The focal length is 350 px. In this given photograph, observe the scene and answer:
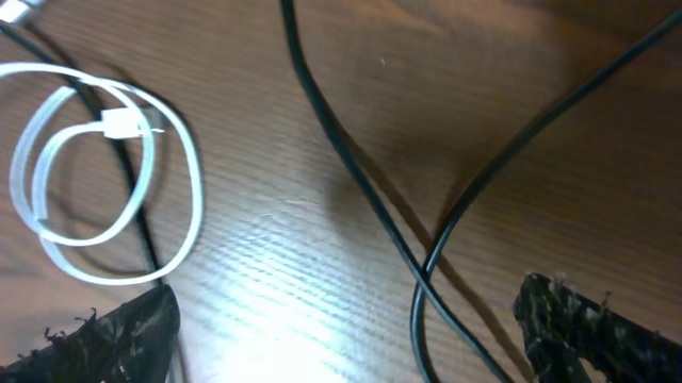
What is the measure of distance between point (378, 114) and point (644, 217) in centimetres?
11.8

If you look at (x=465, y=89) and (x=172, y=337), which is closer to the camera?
(x=172, y=337)

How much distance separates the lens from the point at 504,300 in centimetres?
15.1

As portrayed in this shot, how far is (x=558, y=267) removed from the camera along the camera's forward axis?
0.147 meters

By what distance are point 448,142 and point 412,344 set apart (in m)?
0.093

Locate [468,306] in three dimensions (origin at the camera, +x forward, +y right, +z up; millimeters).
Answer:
(154, 58, -52)

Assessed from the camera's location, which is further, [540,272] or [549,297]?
[540,272]

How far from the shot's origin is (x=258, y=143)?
167 mm

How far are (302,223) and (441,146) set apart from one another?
0.073 metres

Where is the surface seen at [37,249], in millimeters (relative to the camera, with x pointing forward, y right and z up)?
(190, -166, -33)

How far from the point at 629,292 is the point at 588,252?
0.022 m

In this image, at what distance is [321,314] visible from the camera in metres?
0.165

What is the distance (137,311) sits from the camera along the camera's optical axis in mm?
78

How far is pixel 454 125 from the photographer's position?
15.2 cm

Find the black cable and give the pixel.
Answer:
(360, 180)

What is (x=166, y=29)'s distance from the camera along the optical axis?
17.3 cm

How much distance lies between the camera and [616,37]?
5.52 inches

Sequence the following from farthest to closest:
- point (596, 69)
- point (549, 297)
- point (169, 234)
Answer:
1. point (169, 234)
2. point (596, 69)
3. point (549, 297)
